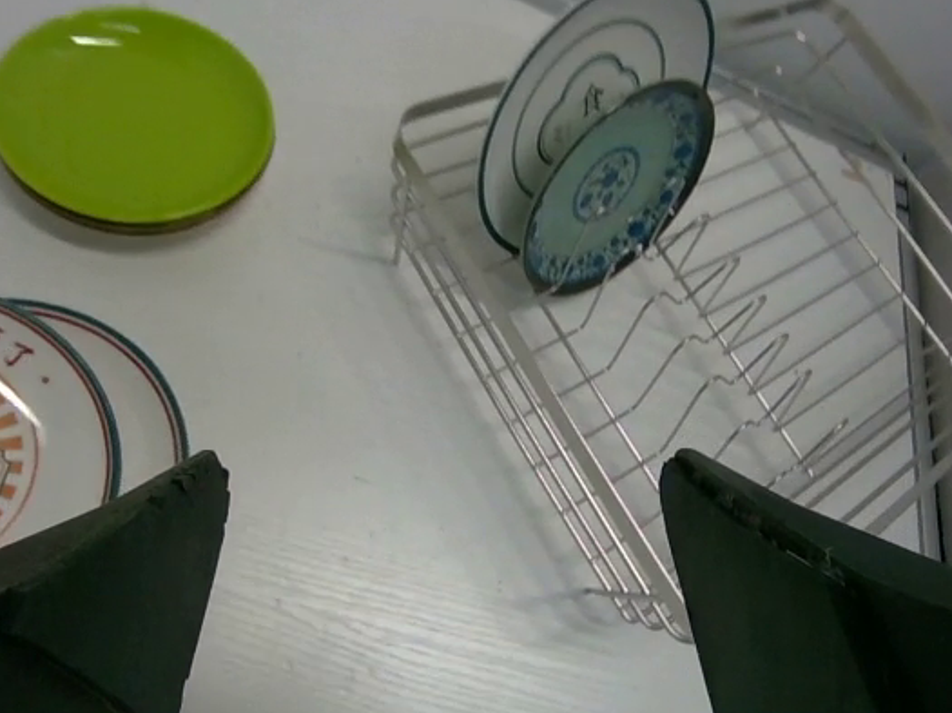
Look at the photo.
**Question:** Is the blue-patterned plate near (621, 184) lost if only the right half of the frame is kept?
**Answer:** no

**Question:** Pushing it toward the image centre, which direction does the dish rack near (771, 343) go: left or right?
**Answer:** left

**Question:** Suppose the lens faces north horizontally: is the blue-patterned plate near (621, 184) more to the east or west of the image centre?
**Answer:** east

